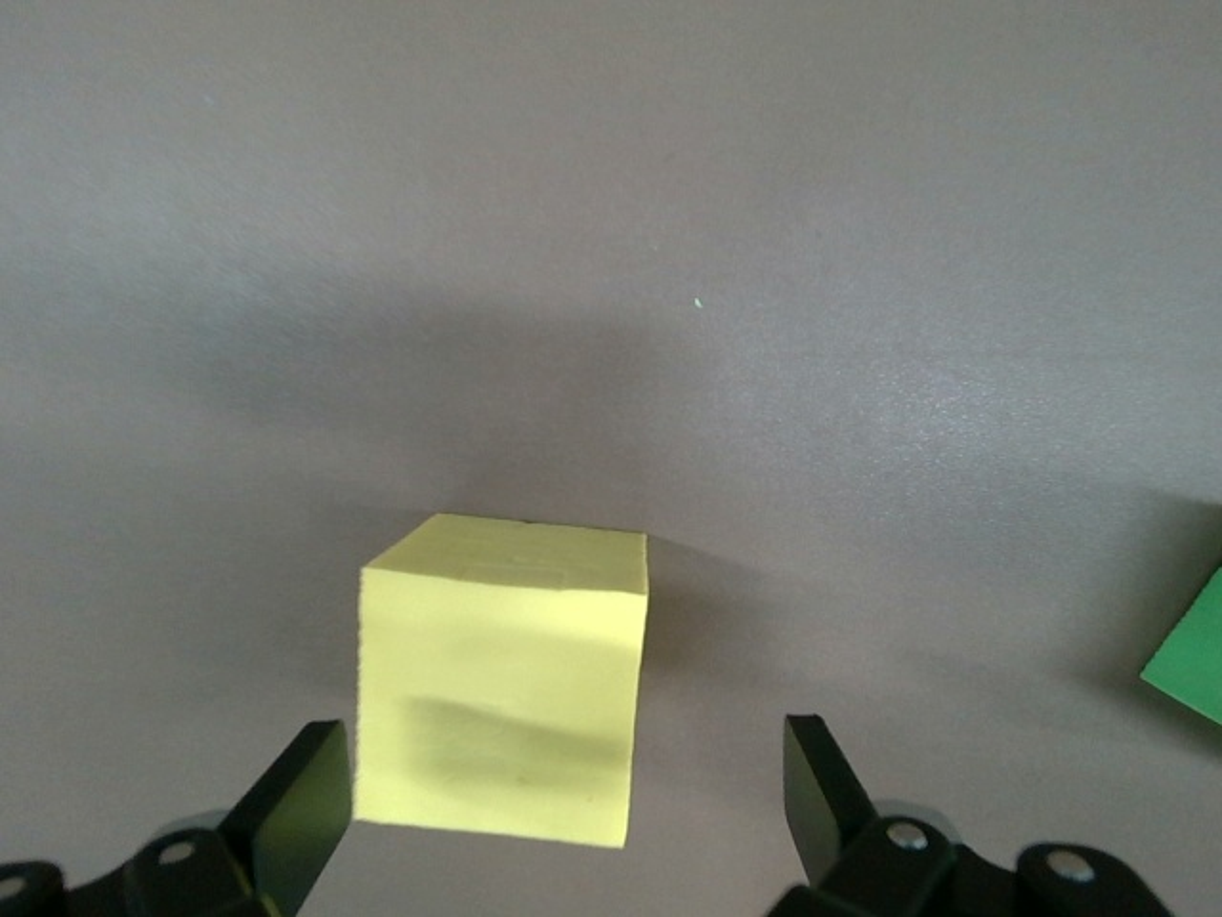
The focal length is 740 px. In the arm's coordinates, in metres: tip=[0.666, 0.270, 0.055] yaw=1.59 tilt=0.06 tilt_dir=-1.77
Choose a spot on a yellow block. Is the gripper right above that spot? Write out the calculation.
Yellow block: pixel (503, 629)
Where the gripper would land: (567, 730)
Error right in the picture ≈ -0.014 m
Error up in the picture ≈ 0.024 m
Picture right, in the arm's axes = (cos(yaw), sin(yaw)) = (cos(1.59), sin(1.59)) = (-0.019, 1.000)
Picture up, in the arm's axes = (-sin(yaw), cos(yaw)) = (-1.000, -0.019)
Move = error right × picture right + error up × picture up = -0.014 × (-0.019, 1.000) + 0.024 × (-1.000, -0.019) = (-0.024, -0.014) m
Target = tip + move = (0.666, 0.270) + (-0.024, -0.014) = (0.642, 0.256) m
Distance to move = √((-0.024)² + (-0.014)²) = 0.028 m
Lined up (within 0.02 m)? 0.028 ≥ 0.02, so no
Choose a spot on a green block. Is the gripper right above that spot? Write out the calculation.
Green block: pixel (1186, 667)
Where the gripper would land: (567, 730)
Error right in the picture ≈ 0.171 m
Error up in the picture ≈ -0.005 m (as if seen from straight overhead; perspective puts the point's pixel above the landing spot)
Picture right, in the arm's axes = (cos(yaw), sin(yaw)) = (cos(1.59), sin(1.59)) = (-0.019, 1.000)
Picture up, in the arm's axes = (-sin(yaw), cos(yaw)) = (-1.000, -0.019)
Move = error right × picture right + error up × picture up = 0.171 × (-0.019, 1.000) + (-0.005) × (-1.000, -0.019) = (0.002, 0.171) m
Target = tip + move = (0.666, 0.270) + (0.002, 0.171) = (0.668, 0.441) m
Distance to move = √(0.002² + 0.171²) = 0.171 m
Lined up (within 0.02 m)? 0.171 ≥ 0.02, so no
